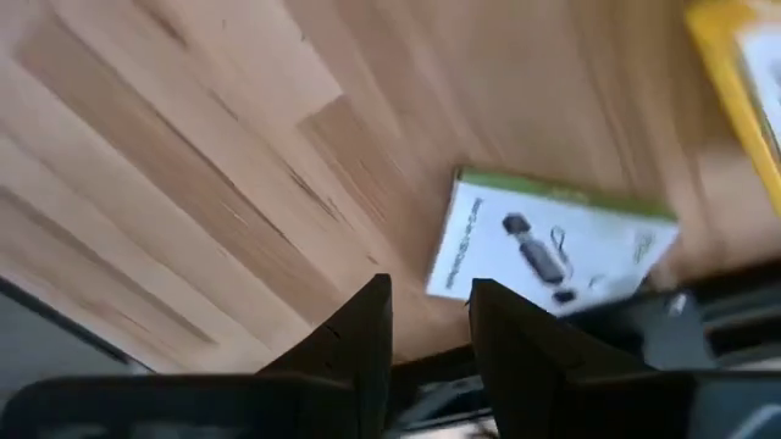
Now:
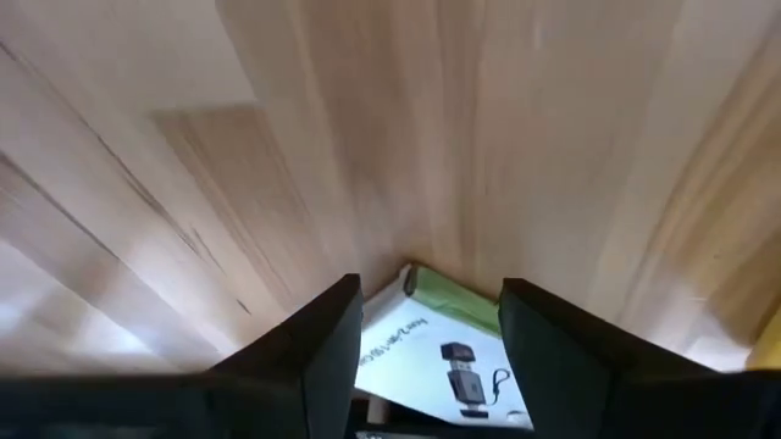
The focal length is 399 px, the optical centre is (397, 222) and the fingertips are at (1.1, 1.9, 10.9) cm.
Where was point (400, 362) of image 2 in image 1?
[482, 250]
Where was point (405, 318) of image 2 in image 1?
[468, 203]
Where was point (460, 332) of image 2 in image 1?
[509, 202]
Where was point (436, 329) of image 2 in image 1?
[492, 206]
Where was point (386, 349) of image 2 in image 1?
[467, 240]
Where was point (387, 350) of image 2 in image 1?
[468, 241]
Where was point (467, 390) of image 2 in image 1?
[545, 266]
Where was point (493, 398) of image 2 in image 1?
[568, 268]
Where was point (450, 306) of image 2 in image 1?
[493, 182]
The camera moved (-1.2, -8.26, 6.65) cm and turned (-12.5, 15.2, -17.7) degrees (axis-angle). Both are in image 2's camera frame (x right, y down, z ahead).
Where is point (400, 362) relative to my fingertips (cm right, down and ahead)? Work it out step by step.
In image 1: (482, 250)
Lens distortion: small
Without the rotation = (482, 250) rotated by (12.5, -15.2, 17.7) degrees = (377, 172)
Parallax in y = 172 - 362 = -190 px
Pixels from centre = 172 - 222 = -50 px
Depth = (focal length · move down - pixels from centre · move ahead) / parallax = (399 · (-8.26) - (-50) · 6.65) / (-190) = (-3295.74 - (-332.5)) / (-190) = -2963.24 / (-190) = 15.6 cm
Right of the camera = (x - centre x) · depth / focal length = (400 - 397) · 15.6 / 399 = 0.1 cm
Down from the camera = (y - centre y) · depth / focal length = (362 - 222) · 15.6 / 399 = 5.5 cm
Offset = (right, down, depth) - fingertips = (0.1, 5.5, 15.6) - (1.1, 1.9, 10.9) = (-1.0, 3.6, 4.7) cm
Would closing now pinch that exact spot? no
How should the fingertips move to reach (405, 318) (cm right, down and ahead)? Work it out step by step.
In image 1: (468, 203)
Lens distortion: small
Without the rotation = (468, 203) rotated by (12.5, -15.2, 17.7) degrees = (379, 122)
Parallax in y = 122 - 318 = -196 px
Pixels from centre = 122 - 222 = -100 px
Depth = (focal length · move down - pixels from centre · move ahead) / parallax = (399 · (-8.26) - (-100) · 6.65) / (-196) = (-3295.74 - (-665)) / (-196) = -2630.74 / (-196) = 13.4 cm
Right of the camera = (x - centre x) · depth / focal length = (405 - 397) · 13.4 / 399 = 0.3 cm
Down from the camera = (y - centre y) · depth / focal length = (318 - 222) · 13.4 / 399 = 3.2 cm
Offset = (right, down, depth) - fingertips = (0.3, 3.2, 13.4) - (1.1, 1.9, 10.9) = (-0.8, 1.3, 2.5) cm
Would closing now pinch that exact spot? no
